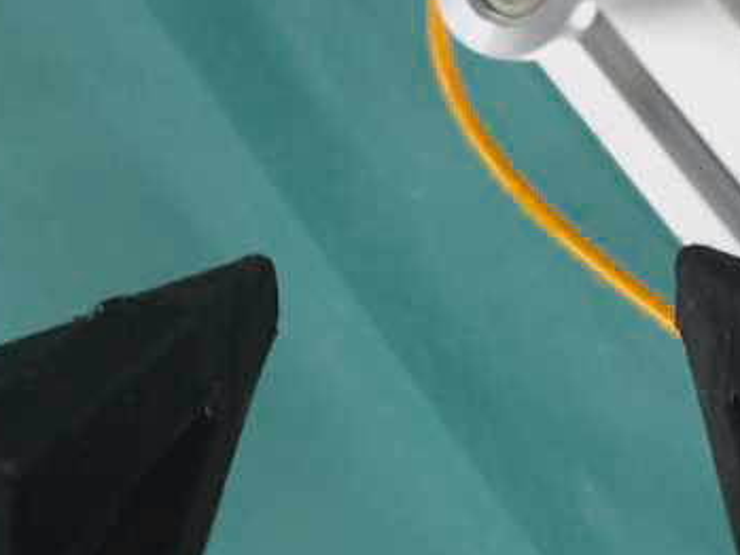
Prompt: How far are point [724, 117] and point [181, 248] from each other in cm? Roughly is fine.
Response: 16 cm

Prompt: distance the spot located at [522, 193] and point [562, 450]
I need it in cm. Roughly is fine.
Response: 9 cm

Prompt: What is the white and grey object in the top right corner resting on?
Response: A teal surface

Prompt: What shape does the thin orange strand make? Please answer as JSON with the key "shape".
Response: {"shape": "curved line"}

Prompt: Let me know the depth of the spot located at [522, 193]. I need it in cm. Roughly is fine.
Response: 28 cm

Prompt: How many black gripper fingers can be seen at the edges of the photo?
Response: Two

